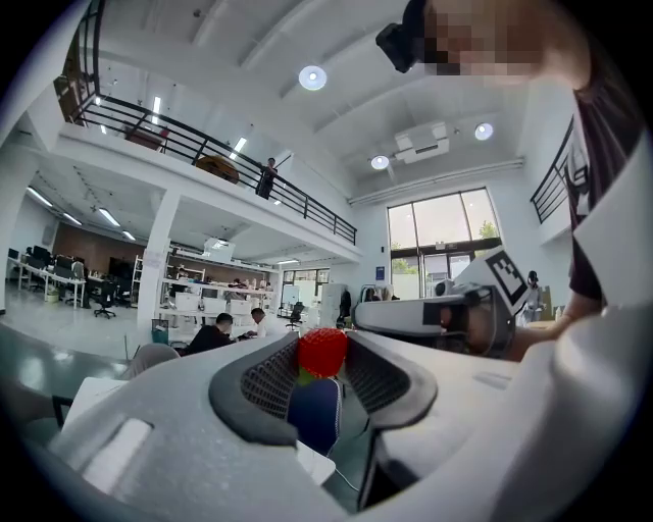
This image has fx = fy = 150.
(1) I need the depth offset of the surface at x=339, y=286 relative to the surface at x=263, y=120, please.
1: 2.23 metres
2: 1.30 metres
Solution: 1
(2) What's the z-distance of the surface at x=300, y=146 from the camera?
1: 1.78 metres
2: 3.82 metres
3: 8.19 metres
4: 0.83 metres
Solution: 2
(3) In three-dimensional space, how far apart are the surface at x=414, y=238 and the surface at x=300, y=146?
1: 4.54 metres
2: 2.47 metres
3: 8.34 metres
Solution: 1
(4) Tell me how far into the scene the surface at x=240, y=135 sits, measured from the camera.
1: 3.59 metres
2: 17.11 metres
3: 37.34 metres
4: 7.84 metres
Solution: 1
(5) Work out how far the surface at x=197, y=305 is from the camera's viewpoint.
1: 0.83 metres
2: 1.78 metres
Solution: 2
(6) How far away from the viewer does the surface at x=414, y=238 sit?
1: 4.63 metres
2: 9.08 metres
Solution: 1
